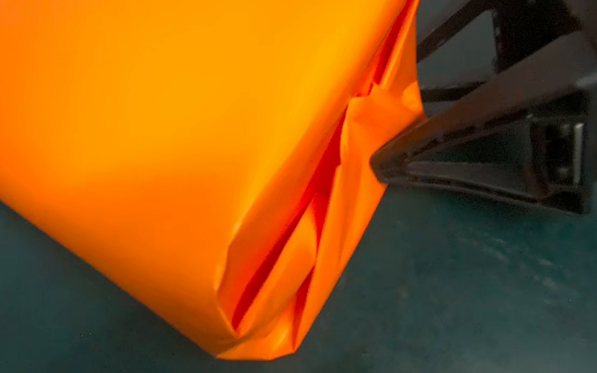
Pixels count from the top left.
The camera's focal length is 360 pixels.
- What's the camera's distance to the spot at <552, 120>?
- ~4.8 inches
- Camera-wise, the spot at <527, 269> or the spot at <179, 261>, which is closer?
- the spot at <179, 261>
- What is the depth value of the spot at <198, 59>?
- ~4.6 inches
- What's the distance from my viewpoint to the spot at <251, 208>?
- ~3.7 inches
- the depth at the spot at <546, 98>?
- ~4.7 inches
